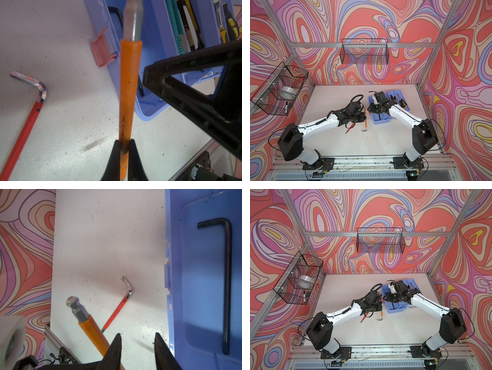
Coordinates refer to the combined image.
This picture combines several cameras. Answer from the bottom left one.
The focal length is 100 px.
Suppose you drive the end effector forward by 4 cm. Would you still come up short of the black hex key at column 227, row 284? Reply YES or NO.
YES
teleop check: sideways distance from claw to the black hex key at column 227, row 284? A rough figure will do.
right: 14 cm
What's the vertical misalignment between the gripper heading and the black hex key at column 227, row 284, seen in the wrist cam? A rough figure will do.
up: 1 cm
